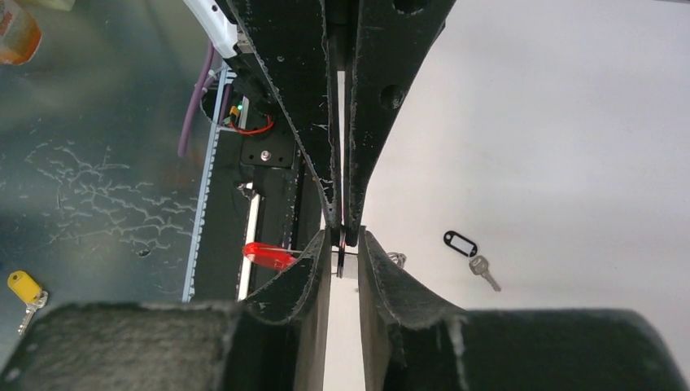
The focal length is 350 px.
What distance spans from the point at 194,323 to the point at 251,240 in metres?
0.44

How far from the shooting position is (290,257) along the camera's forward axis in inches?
7.96

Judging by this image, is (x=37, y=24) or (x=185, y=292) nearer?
(x=185, y=292)

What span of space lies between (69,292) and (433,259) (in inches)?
18.27

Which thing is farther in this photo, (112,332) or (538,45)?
(538,45)

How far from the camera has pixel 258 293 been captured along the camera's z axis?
3.23 inches

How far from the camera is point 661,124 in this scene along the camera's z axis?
0.53 m

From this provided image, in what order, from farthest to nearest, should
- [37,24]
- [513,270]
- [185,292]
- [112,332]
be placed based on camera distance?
[37,24], [513,270], [185,292], [112,332]

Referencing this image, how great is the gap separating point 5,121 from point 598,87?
0.86 metres

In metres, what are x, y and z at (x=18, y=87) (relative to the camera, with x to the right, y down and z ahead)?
(-0.461, -0.151, 0.487)

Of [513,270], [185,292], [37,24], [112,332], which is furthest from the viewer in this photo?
[37,24]

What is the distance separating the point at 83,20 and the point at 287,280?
0.63 meters

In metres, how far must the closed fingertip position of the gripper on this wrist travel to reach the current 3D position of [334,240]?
0.006

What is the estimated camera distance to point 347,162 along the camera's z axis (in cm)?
12.6

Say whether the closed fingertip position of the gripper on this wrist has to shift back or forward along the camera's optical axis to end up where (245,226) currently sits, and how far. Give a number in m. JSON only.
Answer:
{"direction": "forward", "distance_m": 0.311}

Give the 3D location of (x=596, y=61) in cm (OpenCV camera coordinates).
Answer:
(39.2, -21.1, 54.6)

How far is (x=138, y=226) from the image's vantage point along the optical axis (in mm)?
453

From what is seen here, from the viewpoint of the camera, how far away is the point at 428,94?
20.46 inches

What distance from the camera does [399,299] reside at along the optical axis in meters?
0.08

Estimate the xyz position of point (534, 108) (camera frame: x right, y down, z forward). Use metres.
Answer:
(0.281, -0.130, 0.523)

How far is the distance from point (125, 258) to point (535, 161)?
574mm

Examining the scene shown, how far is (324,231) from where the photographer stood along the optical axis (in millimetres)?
137

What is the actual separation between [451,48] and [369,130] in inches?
19.47

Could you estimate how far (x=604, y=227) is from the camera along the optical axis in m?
0.49

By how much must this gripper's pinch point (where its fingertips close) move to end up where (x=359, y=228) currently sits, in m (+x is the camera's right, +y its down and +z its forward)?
(0.006, -0.003, 0.001)

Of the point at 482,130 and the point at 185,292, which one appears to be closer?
the point at 185,292

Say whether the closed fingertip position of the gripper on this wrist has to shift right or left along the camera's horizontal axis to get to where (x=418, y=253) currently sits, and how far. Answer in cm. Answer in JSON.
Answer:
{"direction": "right", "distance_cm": 9.6}
